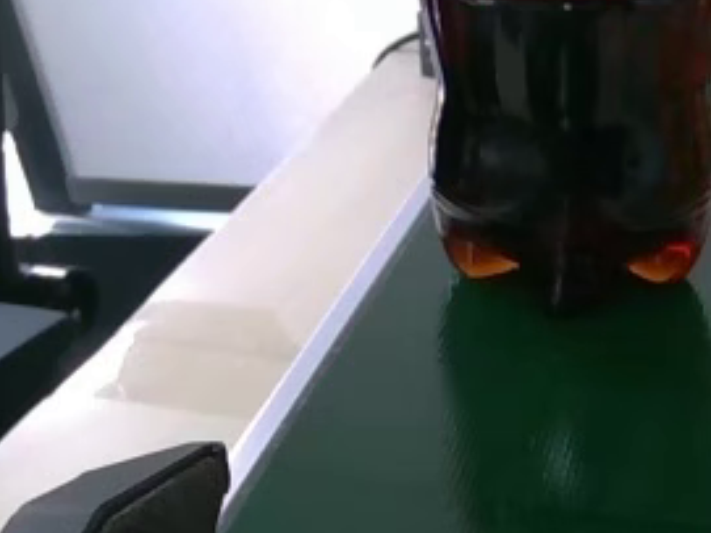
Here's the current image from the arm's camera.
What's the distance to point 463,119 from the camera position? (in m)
roughly 0.21 m
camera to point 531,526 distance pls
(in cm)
roughly 15 cm
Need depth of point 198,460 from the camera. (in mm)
roughly 97 mm
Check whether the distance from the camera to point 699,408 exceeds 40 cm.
nope
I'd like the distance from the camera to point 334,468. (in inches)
roughly 7 in
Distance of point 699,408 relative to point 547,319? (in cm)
roughly 4 cm
